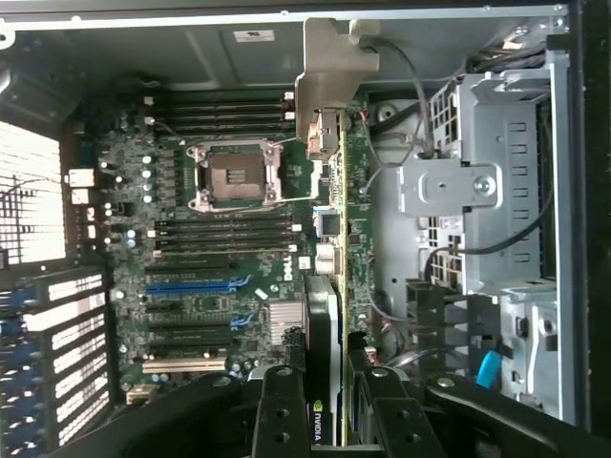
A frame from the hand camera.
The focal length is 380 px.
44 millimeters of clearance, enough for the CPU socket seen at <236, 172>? No
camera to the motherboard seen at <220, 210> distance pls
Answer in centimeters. Around 39.9 centimeters
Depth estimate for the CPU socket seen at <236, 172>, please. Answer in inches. Around 15.7 inches
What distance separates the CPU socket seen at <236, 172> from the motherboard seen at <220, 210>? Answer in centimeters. Around 4.4 centimeters
